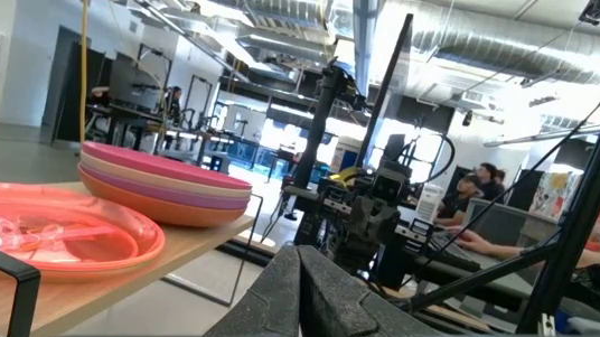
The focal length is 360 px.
Query: How far am I from the orange divided plate seen at [170, 213], measured at the fingertips?
Result: 0.260 meters
Query: Relative to where the hand is now, is the small translucent orange-red divided plate seen at [66, 231] left or right?
Result: left
Query: Advance the TCP 0.24 meters along its approach direction: would it remain short of the small translucent orange-red divided plate seen at [66, 231]? Yes or no?
Result: no
